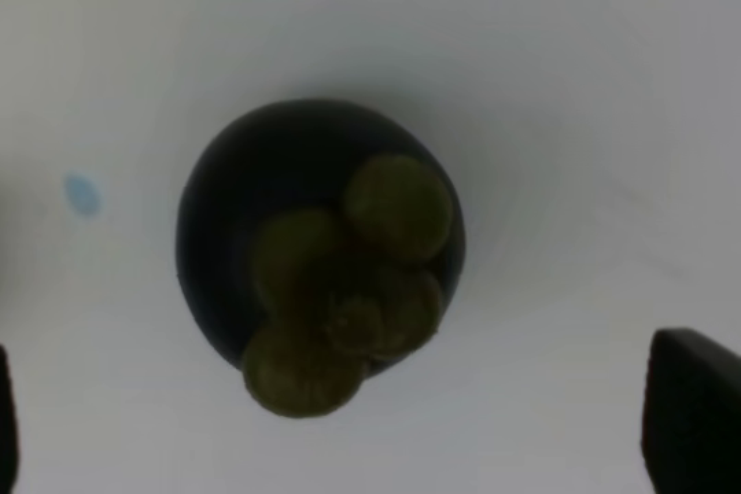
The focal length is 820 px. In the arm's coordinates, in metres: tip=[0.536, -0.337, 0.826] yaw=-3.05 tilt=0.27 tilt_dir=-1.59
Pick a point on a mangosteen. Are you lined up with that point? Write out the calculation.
Mangosteen: at (316, 249)
Spot straight below the gripper: (319, 310)
Offset right in the picture ≈ 0.000 m
Offset up in the picture ≈ 0.011 m
Picture right, in the arm's axes = (cos(yaw), sin(yaw)) = (cos(-3.05), sin(-3.05)) = (-0.996, -0.091)
Picture up, in the arm's axes = (-sin(yaw), cos(yaw)) = (0.091, -0.996)
Move = offset right × picture right + offset up × picture up = 0.000 × (-0.996, -0.091) + 0.011 × (0.091, -0.996) = (0.001, -0.011) m
New position = tip + move = (0.536, -0.337) + (0.001, -0.011) = (0.537, -0.348) m
Length of the move = √(0.001² + (-0.011)²) = 0.011 m
Lined up (within 0.02 m)? 0.011 < 0.02, so yes
